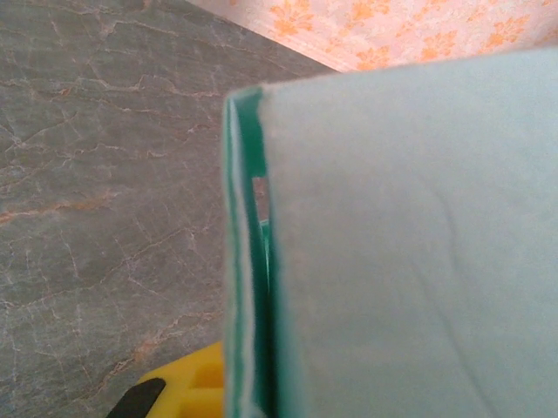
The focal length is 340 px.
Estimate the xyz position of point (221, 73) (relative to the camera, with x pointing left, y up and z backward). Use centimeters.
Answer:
(5.4, 13.9, -34.8)

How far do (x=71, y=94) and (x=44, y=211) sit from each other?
0.094 m

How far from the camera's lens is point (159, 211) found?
0.250m

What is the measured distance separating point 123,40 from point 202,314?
24.0cm

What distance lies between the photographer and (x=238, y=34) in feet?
1.282

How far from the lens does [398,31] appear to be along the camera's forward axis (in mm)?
445

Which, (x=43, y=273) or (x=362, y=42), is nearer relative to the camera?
(x=43, y=273)

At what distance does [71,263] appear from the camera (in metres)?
0.204

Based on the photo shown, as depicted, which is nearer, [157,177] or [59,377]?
[59,377]

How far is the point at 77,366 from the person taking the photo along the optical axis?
0.611 ft

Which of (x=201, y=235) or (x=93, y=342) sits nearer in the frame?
(x=93, y=342)

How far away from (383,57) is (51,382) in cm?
50.9

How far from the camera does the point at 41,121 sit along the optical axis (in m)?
0.228

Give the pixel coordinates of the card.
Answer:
(401,244)

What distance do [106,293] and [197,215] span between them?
0.281ft

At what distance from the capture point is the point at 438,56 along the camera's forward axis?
49.5cm

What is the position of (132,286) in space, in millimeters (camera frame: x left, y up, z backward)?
(91, -49, -218)

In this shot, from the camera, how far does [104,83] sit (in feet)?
0.873
